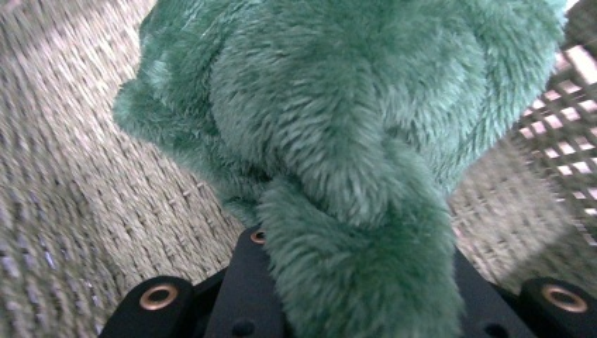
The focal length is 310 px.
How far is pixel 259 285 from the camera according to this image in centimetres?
6.7

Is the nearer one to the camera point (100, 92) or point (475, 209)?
point (475, 209)

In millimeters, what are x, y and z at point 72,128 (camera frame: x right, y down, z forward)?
(-156, -27, 210)

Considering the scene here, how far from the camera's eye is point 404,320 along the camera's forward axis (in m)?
0.050

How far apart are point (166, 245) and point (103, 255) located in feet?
0.123

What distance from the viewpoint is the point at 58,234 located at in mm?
166

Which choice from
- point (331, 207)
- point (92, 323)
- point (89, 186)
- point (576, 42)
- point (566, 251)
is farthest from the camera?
point (89, 186)

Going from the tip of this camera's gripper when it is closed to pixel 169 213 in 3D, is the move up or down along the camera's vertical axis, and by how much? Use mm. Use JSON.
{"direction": "down", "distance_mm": 22}

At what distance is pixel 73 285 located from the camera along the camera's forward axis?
15.6 centimetres

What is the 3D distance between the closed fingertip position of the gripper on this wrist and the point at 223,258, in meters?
0.107

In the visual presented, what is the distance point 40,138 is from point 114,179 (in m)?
0.057

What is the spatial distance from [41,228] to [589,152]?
0.278m

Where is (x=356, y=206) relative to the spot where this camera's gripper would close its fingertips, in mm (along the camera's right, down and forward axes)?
(2, 1, -49)

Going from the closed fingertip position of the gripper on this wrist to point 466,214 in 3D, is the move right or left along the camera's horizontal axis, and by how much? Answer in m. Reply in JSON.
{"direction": "right", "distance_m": 0.092}

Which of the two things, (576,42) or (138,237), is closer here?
(576,42)

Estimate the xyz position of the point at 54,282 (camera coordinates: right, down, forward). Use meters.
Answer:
(-0.119, 0.056, 0.148)

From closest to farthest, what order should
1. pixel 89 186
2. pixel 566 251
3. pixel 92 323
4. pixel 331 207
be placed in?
pixel 331 207 → pixel 92 323 → pixel 566 251 → pixel 89 186

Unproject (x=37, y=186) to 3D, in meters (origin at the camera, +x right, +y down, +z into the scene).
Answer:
(-0.150, 0.010, 0.174)

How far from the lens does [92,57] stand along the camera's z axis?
0.218 meters

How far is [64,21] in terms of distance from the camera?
0.225 metres

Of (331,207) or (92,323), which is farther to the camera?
(92,323)

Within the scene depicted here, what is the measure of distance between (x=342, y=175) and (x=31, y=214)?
0.581ft

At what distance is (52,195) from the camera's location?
18.0cm

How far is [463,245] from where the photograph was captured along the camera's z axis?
181mm

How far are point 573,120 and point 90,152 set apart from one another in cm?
27.9

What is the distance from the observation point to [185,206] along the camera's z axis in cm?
19.6

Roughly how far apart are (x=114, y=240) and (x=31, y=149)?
0.076 metres
